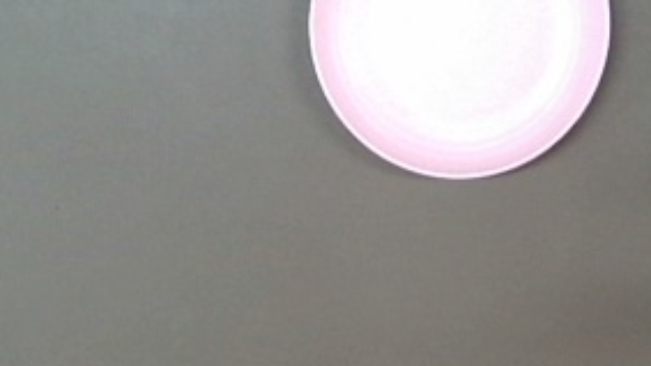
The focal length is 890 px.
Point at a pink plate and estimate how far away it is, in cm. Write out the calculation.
Position in the image: (458, 26)
Opposite edges: (309, 25), (608, 25)
Apparent span = 608 − 309 = 299 px
Real span ≈ 19.7 cm
Distance from the camera = focal length × real span ÷ apparent span = 890 × 19.7 ÷ 299 = 58.6 cm
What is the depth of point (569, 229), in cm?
63.7
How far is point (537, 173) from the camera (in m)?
0.629
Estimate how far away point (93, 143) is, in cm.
64.0
